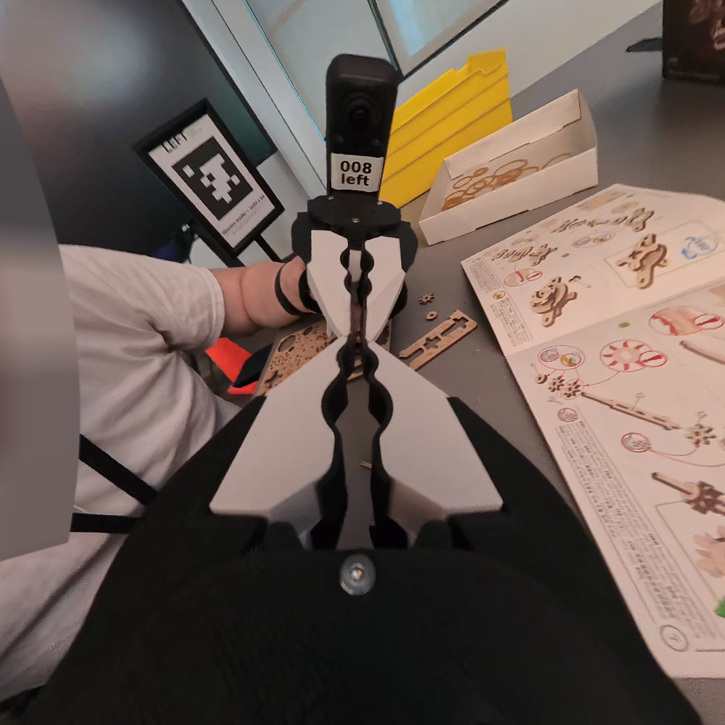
**I need to know if pixel [519, 326] is closer than 500 millimetres to the camera. True or false?**
true

**I need to know if pixel [140, 372] is closer than 800 millimetres to the camera. True or false?**
true

**I need to know if pixel [532, 171] is closer than 600 millimetres to the camera. True or false?**
true

**I need to know if pixel [241, 117] is closer than 2000 millimetres to the camera. True or false?**
true

**I need to know if pixel [650, 351] is closer than 120 millimetres to the camera. True or false?**
false

**I need to know if pixel [232, 57] is closer than 1000 millimetres to the camera. True or false?**
false

